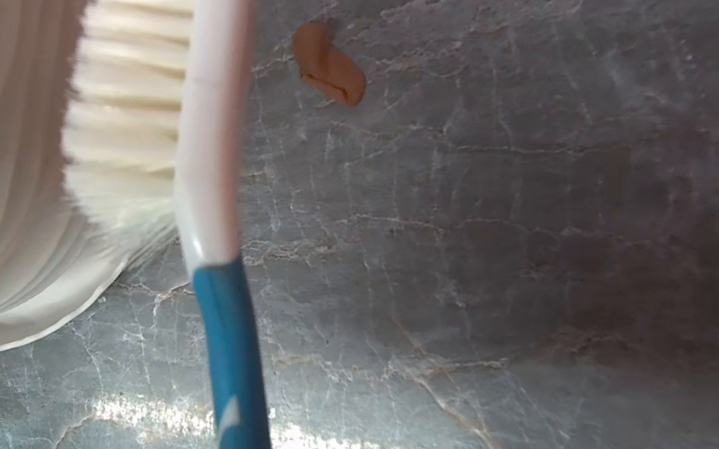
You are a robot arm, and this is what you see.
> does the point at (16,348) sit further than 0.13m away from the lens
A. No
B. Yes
B
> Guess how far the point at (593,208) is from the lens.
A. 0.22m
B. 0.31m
A
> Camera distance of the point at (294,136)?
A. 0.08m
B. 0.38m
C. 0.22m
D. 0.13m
C
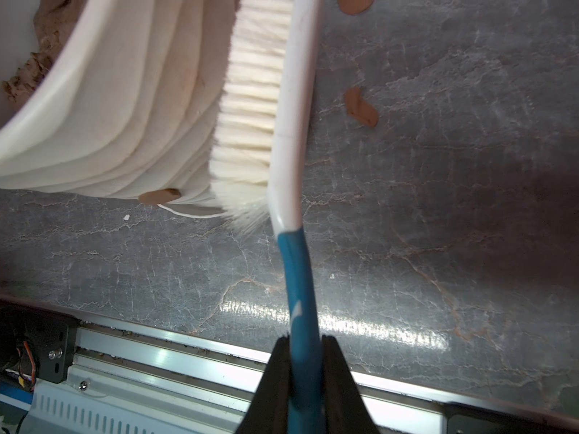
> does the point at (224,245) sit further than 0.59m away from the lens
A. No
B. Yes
A
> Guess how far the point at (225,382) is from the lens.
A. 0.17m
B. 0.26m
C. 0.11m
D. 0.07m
B
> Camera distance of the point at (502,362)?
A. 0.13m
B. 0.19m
B
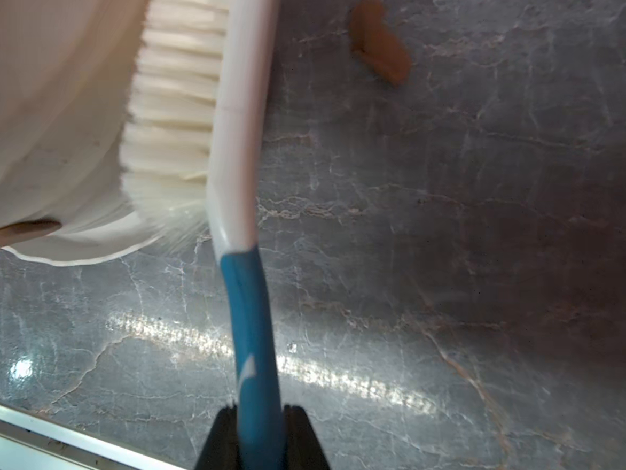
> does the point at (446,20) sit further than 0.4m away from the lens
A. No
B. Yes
A
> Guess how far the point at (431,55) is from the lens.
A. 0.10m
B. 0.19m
B
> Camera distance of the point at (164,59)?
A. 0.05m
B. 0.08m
B
